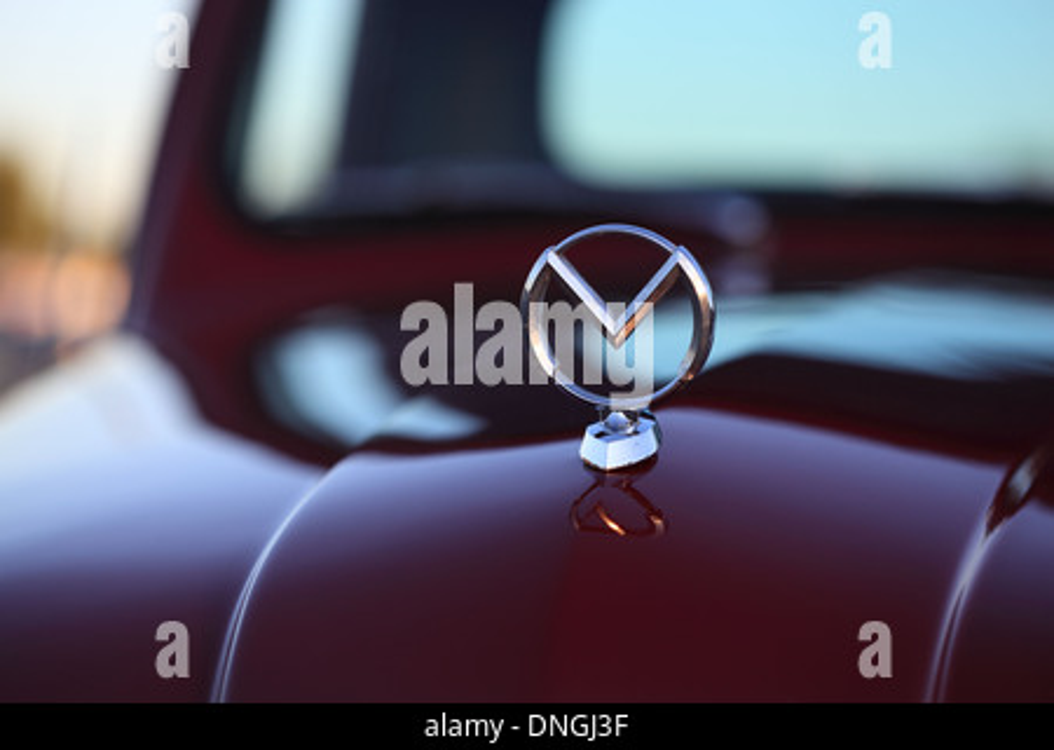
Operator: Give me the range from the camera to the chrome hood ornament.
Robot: 675 mm
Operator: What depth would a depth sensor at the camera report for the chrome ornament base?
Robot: 682 mm
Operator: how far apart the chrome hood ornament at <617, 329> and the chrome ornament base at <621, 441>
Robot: 39 mm
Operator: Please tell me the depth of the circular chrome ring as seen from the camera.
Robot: 667 mm
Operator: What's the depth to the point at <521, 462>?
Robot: 699 mm
